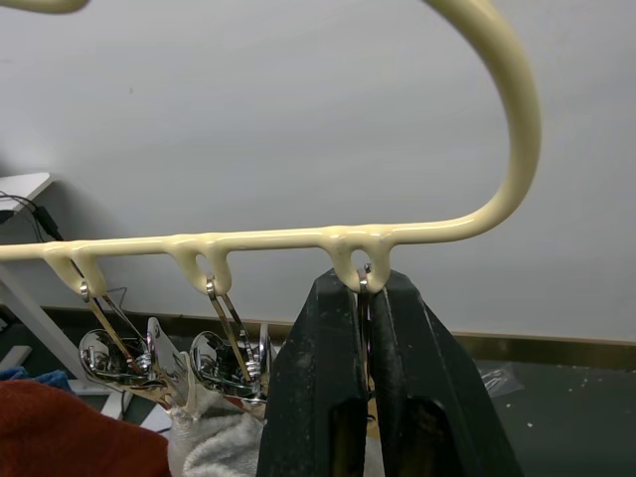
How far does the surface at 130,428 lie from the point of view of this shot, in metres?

0.213 m.

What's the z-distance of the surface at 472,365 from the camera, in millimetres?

67 mm.

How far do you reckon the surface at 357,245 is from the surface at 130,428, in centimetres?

20.3 cm.

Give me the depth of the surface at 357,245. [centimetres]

8.2 cm.

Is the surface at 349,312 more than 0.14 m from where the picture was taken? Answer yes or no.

No.

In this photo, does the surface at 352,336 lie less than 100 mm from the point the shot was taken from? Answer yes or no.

Yes.

